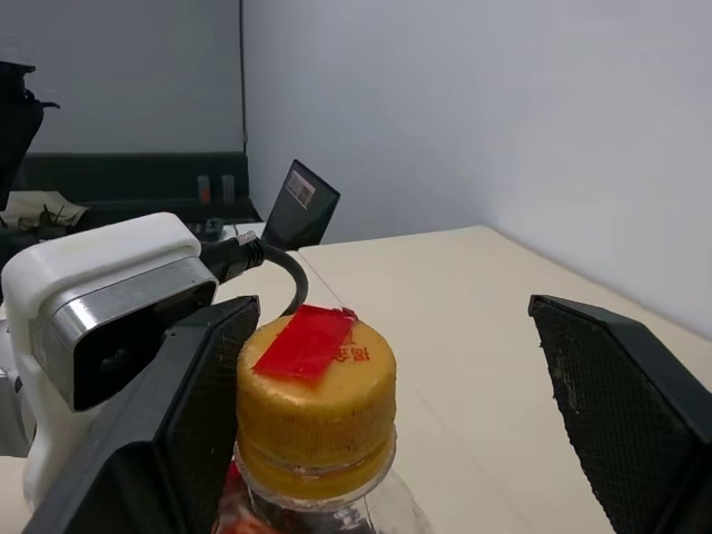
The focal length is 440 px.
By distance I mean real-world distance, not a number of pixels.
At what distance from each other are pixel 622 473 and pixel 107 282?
0.389ft

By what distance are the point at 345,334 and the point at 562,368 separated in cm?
4.4

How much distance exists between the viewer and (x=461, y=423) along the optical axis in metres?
0.389

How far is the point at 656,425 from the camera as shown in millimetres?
62

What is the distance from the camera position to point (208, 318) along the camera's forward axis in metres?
0.078

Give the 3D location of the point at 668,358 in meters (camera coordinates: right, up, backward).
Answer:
(0.048, -0.014, -0.068)

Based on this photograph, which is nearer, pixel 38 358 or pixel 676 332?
pixel 38 358

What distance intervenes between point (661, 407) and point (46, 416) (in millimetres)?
156

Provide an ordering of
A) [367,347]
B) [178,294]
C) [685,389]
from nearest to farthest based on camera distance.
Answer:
[685,389]
[367,347]
[178,294]

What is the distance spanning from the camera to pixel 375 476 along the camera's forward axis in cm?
8.3

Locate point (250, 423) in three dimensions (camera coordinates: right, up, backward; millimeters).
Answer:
(-18, -27, -77)

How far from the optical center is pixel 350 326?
9.4cm

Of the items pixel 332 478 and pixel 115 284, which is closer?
pixel 332 478

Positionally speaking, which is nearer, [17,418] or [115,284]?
[115,284]

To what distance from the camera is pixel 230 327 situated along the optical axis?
0.079 metres

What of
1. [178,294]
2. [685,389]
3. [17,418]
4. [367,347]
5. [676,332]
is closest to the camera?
[685,389]

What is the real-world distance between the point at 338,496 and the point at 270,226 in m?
0.945

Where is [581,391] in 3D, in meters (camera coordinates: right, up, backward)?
(0.042, -0.022, -0.080)

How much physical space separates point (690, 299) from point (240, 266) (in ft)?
2.060

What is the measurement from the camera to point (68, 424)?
0.455ft

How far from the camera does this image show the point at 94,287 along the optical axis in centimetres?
11.1

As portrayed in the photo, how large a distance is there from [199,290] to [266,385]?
0.194 feet

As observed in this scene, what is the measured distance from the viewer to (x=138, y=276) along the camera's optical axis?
0.118m
